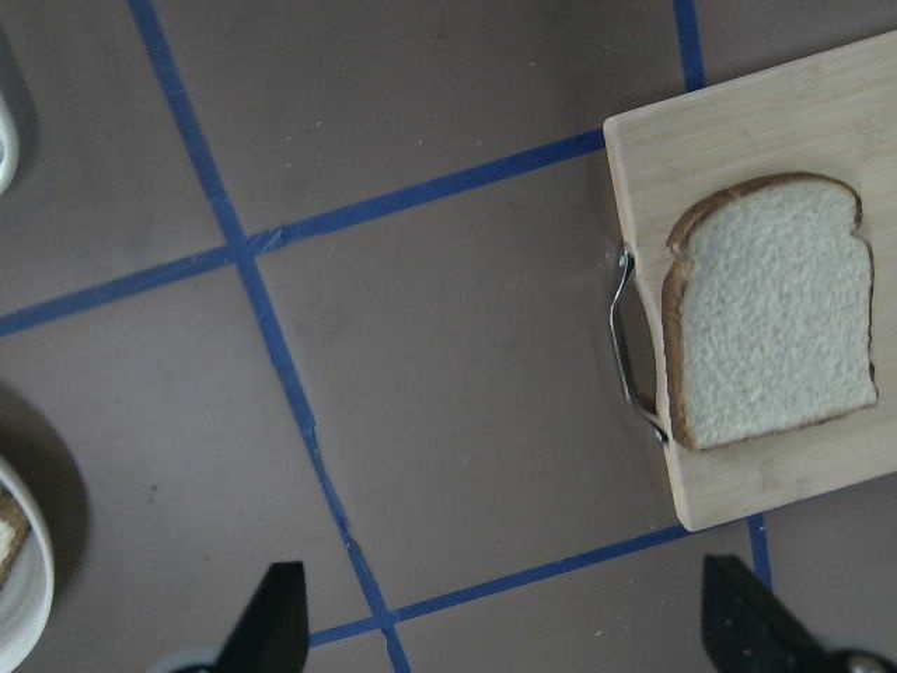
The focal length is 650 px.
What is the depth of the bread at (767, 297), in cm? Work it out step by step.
Actual span: about 13.5 cm
Edge pixels: (758, 178), (778, 430)
Apparent span = sqrt((778 - 758)^2 + (430 - 178)^2) = 253 px
Depth = focal length * actual span / apparent span = 650 * 13.5 / 253 = 34.7 cm
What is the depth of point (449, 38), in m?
0.299
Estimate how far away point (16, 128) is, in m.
0.296
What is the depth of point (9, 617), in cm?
36.7
